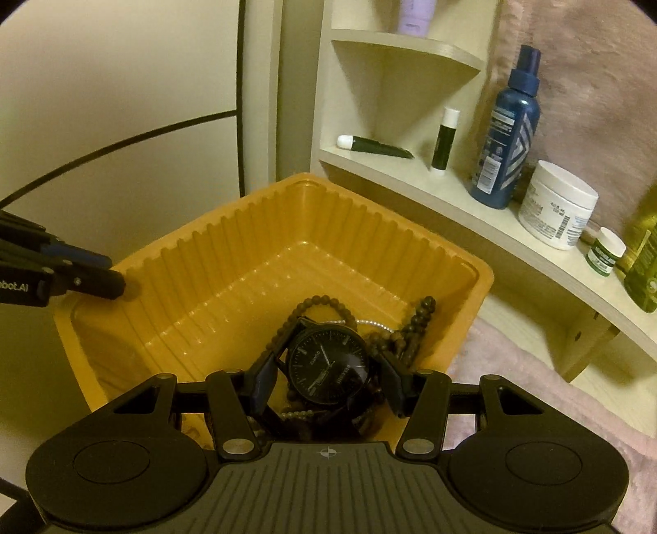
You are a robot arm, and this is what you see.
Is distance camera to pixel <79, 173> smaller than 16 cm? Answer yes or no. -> No
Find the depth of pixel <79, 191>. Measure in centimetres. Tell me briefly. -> 29.6 cm.
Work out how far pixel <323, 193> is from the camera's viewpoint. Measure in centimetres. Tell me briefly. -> Close to 29.0 cm.
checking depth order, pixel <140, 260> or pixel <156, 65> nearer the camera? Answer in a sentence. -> The closer one is pixel <140, 260>.
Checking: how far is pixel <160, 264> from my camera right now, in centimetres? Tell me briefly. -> About 20.8 cm.
